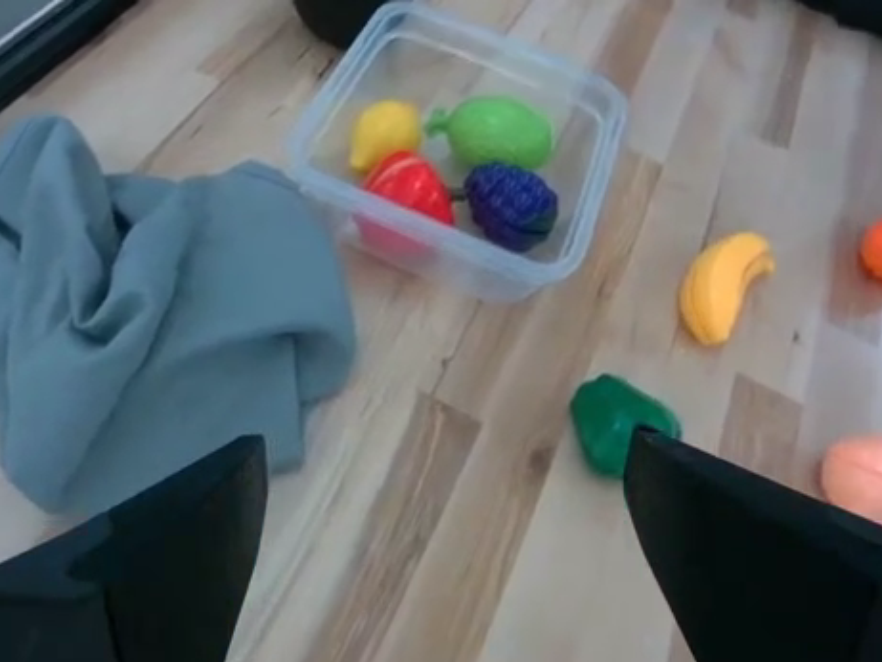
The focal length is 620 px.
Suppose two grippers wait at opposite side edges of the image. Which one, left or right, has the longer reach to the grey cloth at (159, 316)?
right
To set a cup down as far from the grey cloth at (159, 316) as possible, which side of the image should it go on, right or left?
right
